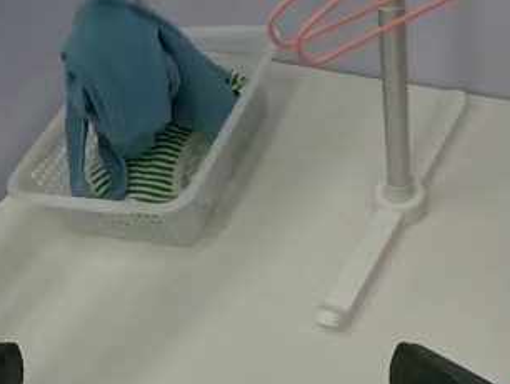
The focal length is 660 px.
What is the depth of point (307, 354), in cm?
64.8
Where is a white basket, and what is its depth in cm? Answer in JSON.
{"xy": [244, 49], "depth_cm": 88.9}
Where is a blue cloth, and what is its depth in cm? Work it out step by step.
Position in the image: (135, 77)
Opposite edges: (67, 97), (230, 90)
Size in the image = √((230 − 67)² + (97 − 90)²) = 163 px
True size ≈ 20.4 cm
Depth = focal length × true size / size in the image = 660 × 20.4 / 163 = 82.6 cm
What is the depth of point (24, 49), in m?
0.961
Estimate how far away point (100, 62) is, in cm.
73.4
